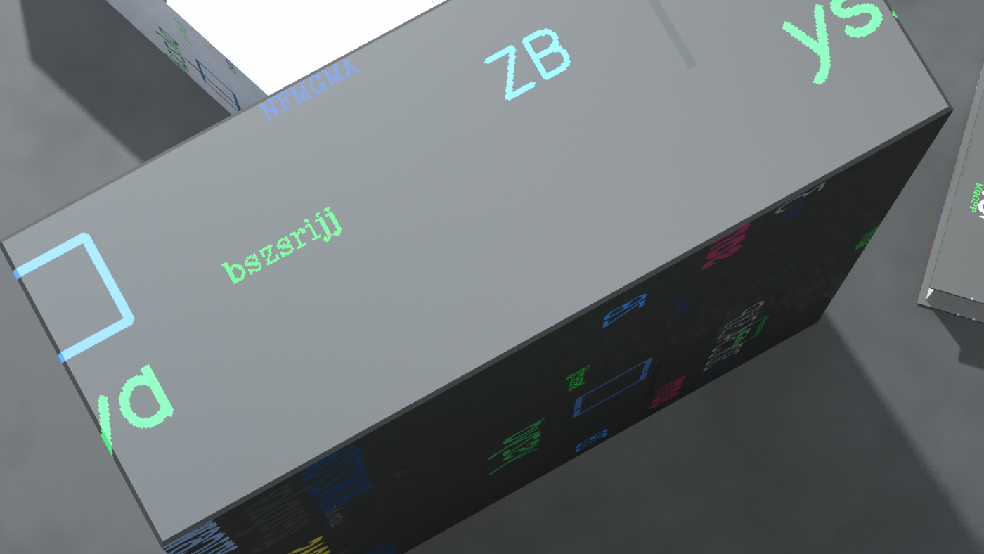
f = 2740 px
**From the camera, how far is point (365, 88)? A rough figure will do. Write numbers in words.**
Four hundred ninety-three millimetres.

**Given 300 millimetres, is point (363, 88) nearer the camera than that?**
No.

**Distance of point (200, 224) from the lens? A rough figure will do. Write numbers in words.**
Four hundred eighty-nine millimetres.

**how far point (200, 224) from point (143, 294)
A rough figure will do. Write numbers in words.**
Sixteen millimetres.

**How far is point (595, 91) from me, looking through this camera? A rough figure will do. Write numbers in words.**
Four hundred ninety-three millimetres.

**Please report the distance between the lens and point (143, 294). A rough figure will do. Write numbers in words.**
Four hundred eighty-six millimetres.

**In three-dimensional space, how far apart are point (615, 278) and point (363, 88)? A rough figure will do. Write numbers in words.**
Fifty-seven millimetres.

